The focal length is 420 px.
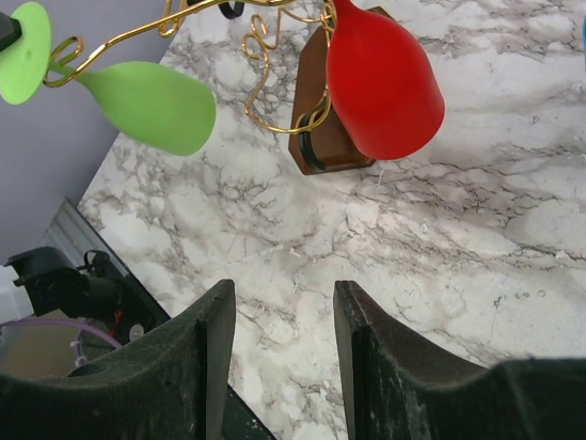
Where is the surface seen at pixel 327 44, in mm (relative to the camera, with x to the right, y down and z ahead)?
(44, -226, 547)

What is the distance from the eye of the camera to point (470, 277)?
1.264ft

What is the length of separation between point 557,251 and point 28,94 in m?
0.435

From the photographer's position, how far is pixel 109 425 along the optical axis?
5.1cm

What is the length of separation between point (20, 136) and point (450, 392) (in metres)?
0.859

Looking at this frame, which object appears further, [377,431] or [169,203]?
[169,203]

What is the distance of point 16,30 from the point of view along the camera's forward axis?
0.319 m

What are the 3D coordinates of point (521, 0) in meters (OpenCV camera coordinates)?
(0.240, -0.231, 0.439)

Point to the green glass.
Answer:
[153,105]

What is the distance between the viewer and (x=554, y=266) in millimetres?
351

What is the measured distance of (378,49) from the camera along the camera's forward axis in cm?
27.9

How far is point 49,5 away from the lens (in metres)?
0.680

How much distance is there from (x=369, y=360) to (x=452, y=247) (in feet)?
1.150

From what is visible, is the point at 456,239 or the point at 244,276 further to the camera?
the point at 244,276

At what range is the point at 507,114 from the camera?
411 mm

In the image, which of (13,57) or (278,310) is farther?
(278,310)

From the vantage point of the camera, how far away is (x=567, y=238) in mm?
351

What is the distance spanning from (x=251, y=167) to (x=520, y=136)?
33.1 cm
